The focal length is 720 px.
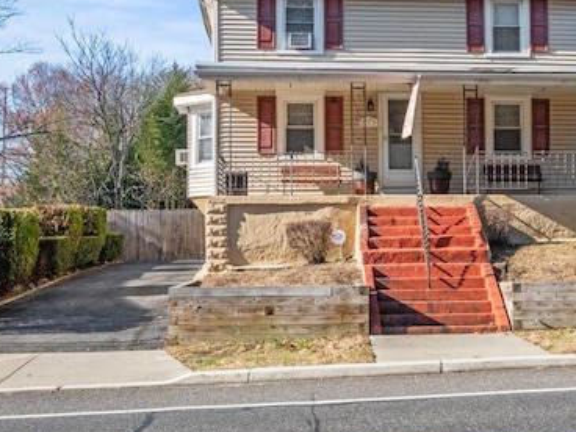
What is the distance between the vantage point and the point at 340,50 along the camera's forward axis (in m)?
17.8

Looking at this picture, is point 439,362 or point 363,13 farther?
point 363,13

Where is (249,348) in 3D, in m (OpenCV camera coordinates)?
(-0.51, 1.81, 9.97)

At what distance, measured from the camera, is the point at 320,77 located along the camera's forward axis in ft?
50.5

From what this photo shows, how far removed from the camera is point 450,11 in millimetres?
17861

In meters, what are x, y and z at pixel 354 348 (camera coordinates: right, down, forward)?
(0.89, 1.77, 9.56)

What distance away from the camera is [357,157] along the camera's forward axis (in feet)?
57.1

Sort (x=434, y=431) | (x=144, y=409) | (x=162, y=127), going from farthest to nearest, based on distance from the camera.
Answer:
(x=162, y=127), (x=144, y=409), (x=434, y=431)

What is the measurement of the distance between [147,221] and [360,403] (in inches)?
858

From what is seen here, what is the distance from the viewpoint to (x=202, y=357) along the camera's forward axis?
9583 mm

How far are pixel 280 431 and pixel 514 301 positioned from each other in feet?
18.4

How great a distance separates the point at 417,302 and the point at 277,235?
4.35 m

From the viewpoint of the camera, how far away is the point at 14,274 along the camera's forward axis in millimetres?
14853

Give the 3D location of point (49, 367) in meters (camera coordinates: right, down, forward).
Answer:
(-3.00, 1.91, 9.50)

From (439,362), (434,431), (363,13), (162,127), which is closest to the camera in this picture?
(434,431)

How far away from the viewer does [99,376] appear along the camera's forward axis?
887 centimetres

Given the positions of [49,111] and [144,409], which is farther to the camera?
[49,111]

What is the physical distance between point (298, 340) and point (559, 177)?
997 cm

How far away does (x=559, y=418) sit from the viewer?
588 cm

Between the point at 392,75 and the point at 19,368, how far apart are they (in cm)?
951

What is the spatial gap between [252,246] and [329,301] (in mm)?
4559

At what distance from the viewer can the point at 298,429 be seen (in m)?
5.99

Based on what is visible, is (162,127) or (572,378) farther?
(162,127)
